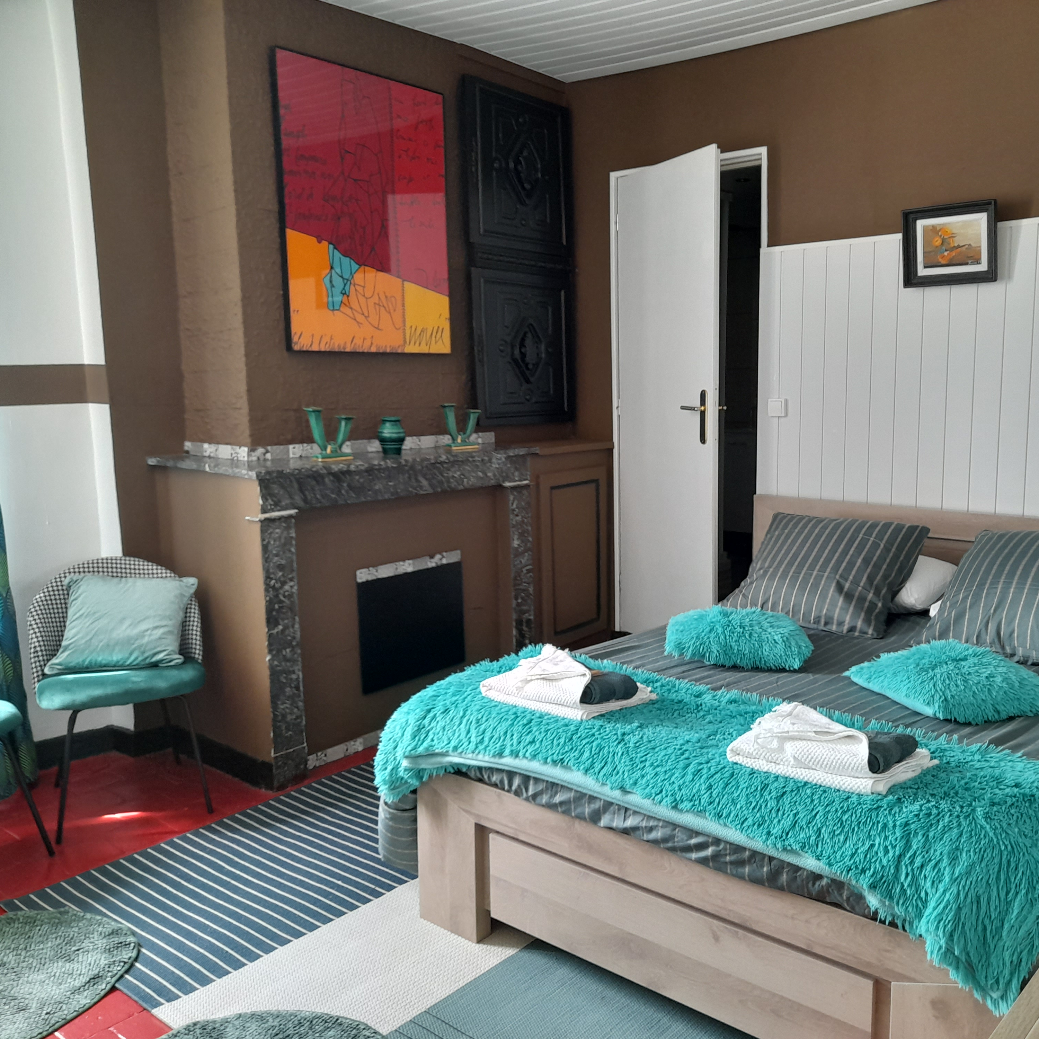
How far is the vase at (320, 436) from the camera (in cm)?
356.9
